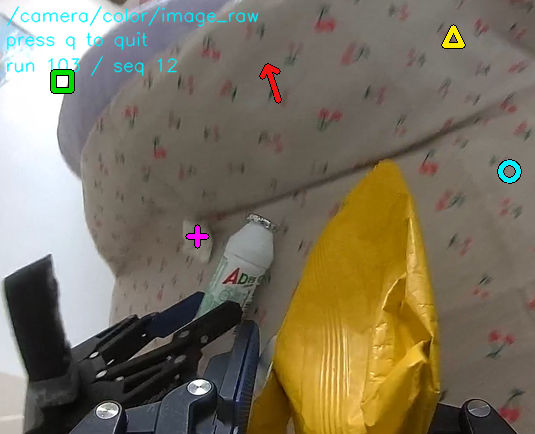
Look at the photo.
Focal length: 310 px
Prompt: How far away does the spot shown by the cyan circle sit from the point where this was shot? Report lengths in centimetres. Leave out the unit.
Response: 14.7

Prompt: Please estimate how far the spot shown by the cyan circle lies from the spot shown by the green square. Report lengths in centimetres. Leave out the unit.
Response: 162.0

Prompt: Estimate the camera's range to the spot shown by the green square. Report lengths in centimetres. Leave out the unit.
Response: 112.6

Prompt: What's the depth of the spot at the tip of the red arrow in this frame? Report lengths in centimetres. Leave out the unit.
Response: 18.2

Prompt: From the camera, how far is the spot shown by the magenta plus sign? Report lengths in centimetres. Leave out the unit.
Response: 29.2

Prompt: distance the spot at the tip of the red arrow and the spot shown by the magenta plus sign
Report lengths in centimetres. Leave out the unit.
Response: 17.2

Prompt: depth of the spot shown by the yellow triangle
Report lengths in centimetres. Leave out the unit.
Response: 16.1

